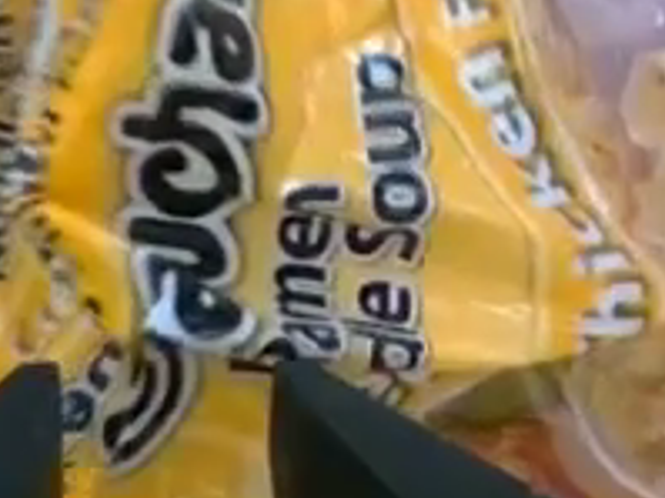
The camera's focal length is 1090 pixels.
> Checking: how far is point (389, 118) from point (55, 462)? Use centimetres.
Around 6.1 cm
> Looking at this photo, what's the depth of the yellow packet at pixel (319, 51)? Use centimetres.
Around 12.9 cm
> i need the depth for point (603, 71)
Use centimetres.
Around 14.9 cm
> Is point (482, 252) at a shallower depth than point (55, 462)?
No
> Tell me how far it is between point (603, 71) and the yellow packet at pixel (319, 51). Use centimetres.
Around 4.0 cm
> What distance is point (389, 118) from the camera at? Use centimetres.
Around 13.1 cm
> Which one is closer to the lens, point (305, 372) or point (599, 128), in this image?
Point (305, 372)
